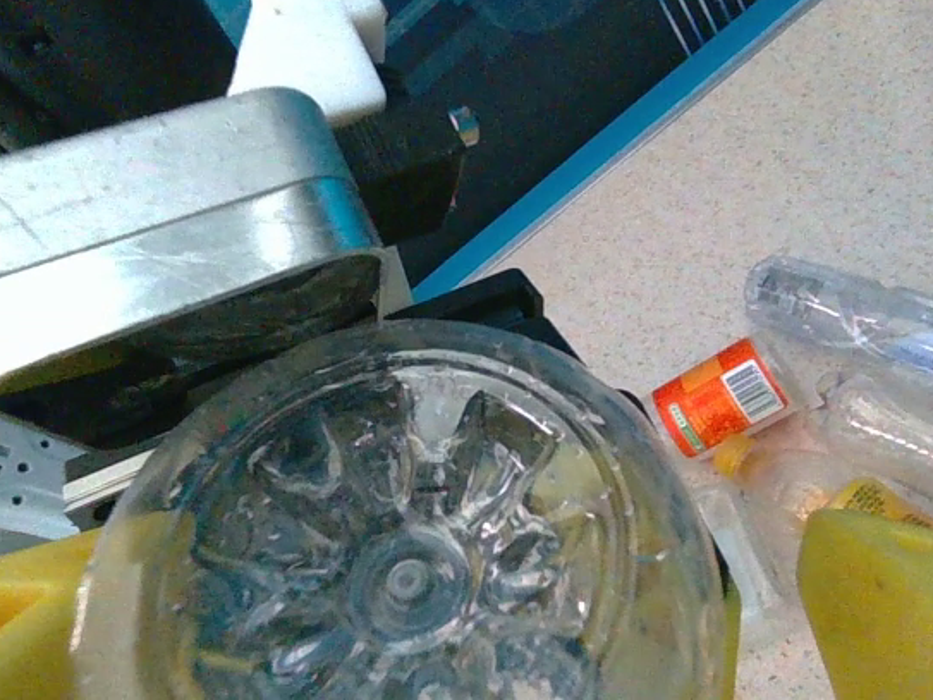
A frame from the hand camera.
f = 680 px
During a left-to-right gripper sweep in the camera's view, is the brown-and-orange-labelled bottle @ <739, 391> reached after or before the gripper's present spot? Answer in JSON. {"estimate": "after"}
In the camera image, if the gripper moves a little to the left, is it moving away from or toward the brown-and-orange-labelled bottle @ <739, 391>? Answer in JSON. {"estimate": "away from"}
